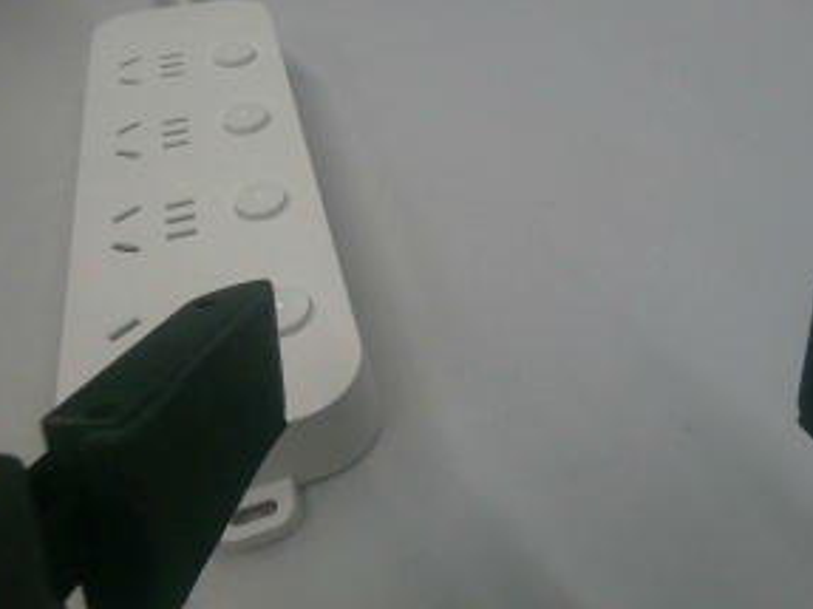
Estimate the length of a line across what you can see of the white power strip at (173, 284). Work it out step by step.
True span ≈ 6.6 cm
Edge pixels: (67, 315), (331, 240)
Span in pixels = sqrt((331 - 67)^2 + (315 - 240)^2) = 274 px
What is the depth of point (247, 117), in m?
0.20
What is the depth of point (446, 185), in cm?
22.9
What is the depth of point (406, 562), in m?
0.14
